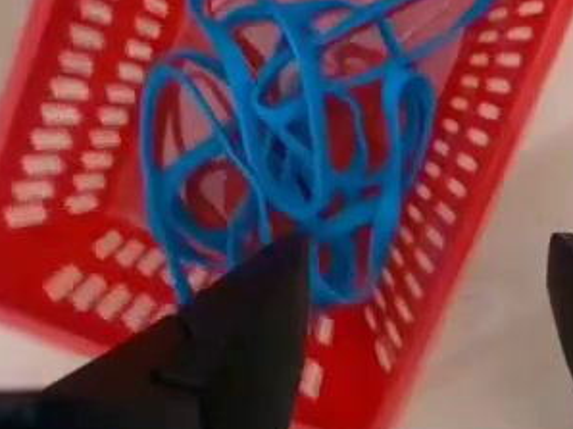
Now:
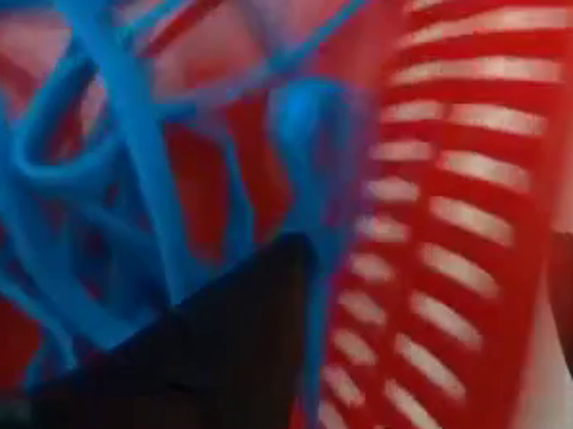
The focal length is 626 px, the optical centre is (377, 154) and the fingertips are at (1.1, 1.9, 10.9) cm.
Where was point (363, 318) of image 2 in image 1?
[414, 219]
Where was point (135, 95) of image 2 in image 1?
[312, 76]
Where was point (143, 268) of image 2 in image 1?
[296, 163]
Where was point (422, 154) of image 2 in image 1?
[459, 128]
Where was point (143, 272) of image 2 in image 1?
[296, 165]
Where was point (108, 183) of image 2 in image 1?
[294, 121]
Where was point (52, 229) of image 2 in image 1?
[261, 140]
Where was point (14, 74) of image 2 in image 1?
[256, 56]
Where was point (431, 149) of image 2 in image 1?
[463, 125]
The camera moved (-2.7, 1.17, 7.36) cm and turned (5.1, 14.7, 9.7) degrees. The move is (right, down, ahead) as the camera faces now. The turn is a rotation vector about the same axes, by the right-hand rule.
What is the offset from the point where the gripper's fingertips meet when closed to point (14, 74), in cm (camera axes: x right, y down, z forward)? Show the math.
In image 1: (256, 56)
Lens distortion: small
Corrected for the turn = (256, 56) rotated by (-5.1, -14.7, -9.7) degrees = (67, 144)
Parallax in y = 144 − 74 = 70 px
Pixels from centre = 144 − 154 = -10 px
Depth = (focal length × move down − pixels from centre × move ahead) / parallax = (626 × 1.17 − (-10) × 7.36) / 70 = (732.42 − (-73.6)) / 70 = 806.02 / 70 = 11.5 cm
Right of the camera = (x − centre x) × depth / focal length = (14 − 377) × 11.5 / 626 = -6.7 cm
Down from the camera = (y − centre y) × depth / focal length = (74 − 154) × 11.5 / 626 = -1.5 cm
Offset = (right, down, depth) − fingertips = (-6.7, -1.5, 11.5) − (1.1, 1.9, 10.9) = (-7.8, -3.4, 0.6) cm
Between the fingers? no
